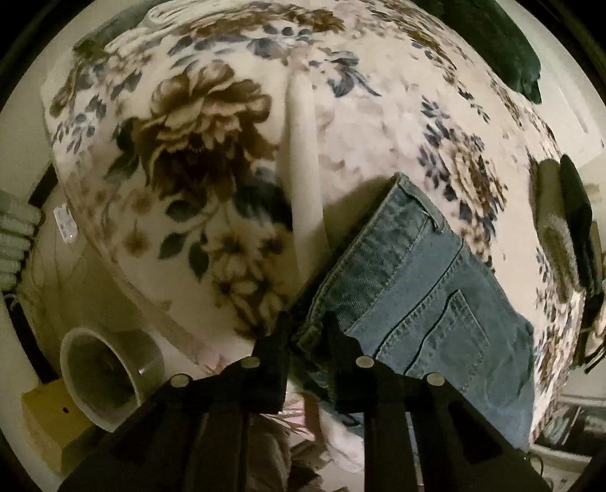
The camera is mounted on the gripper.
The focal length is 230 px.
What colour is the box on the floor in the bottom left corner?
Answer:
Yellow
Give me the range from the camera to the flowered blanket at pixel <212, 159>. Measure in mm. No need to be exact. Answer in JSON.
Answer:
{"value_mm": 177}
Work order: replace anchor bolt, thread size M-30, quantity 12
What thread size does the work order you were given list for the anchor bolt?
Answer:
The work order lists thread size M-30.
For my depth test, please say which of the spot at pixel <344, 281> and the spot at pixel <323, 101> is the farther object. Answer in JSON.
Answer:
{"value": "spot at pixel <323, 101>"}
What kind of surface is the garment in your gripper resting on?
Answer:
It is resting on a bed-like surface covered with a floral blanket.
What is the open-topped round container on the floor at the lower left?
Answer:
A bucket or bin
